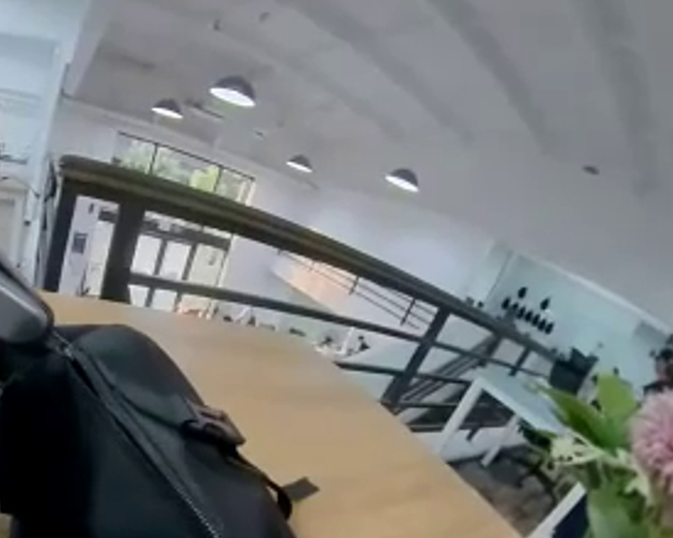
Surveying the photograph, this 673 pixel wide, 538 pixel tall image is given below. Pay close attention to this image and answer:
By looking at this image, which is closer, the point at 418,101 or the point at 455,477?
the point at 455,477

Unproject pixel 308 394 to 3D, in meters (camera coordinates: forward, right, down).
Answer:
(0.647, -0.045, 0.222)

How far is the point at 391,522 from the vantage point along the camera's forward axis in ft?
1.273

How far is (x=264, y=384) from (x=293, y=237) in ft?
1.802

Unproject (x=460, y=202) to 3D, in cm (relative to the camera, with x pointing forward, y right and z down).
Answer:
(654.2, 204.5, -113.0)

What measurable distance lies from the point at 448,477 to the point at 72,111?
723.6 cm

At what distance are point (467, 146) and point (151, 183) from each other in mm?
6599

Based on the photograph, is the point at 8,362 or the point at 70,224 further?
the point at 70,224

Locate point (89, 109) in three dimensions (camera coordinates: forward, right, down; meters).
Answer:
(5.536, -3.886, -3.007)

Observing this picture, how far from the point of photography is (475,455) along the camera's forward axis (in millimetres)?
2595

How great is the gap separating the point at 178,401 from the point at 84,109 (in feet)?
23.747

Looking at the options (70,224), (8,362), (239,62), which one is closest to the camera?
(8,362)

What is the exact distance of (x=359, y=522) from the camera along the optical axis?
361mm

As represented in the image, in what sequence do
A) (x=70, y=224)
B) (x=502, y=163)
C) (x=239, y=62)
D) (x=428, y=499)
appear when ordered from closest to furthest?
(x=428, y=499) < (x=70, y=224) < (x=239, y=62) < (x=502, y=163)

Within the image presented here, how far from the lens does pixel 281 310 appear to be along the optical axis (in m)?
1.136

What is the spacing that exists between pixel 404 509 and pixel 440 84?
5602 mm

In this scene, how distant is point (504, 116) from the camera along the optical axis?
17.298 feet

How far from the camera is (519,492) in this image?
8.124 ft

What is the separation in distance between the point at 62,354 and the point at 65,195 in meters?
0.688

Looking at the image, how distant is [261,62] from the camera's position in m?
5.368

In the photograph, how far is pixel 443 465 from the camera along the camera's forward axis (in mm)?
613

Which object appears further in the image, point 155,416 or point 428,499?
point 428,499

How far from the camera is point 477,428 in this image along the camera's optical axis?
2.824 m
